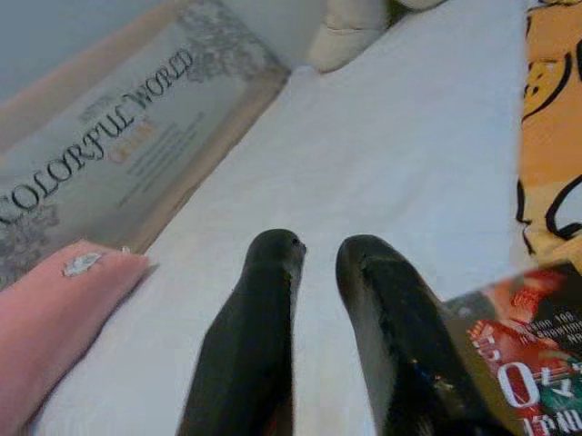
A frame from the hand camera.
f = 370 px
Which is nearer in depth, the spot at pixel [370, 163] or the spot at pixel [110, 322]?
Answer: The spot at pixel [370, 163].
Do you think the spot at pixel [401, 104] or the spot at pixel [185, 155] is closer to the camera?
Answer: The spot at pixel [401, 104].
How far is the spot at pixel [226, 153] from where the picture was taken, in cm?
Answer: 113.5 cm.
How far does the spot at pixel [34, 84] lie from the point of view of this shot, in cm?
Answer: 92.9 cm.
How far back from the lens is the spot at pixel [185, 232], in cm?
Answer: 82.2 cm.
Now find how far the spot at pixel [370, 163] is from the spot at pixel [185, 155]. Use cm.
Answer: 70.8 cm.
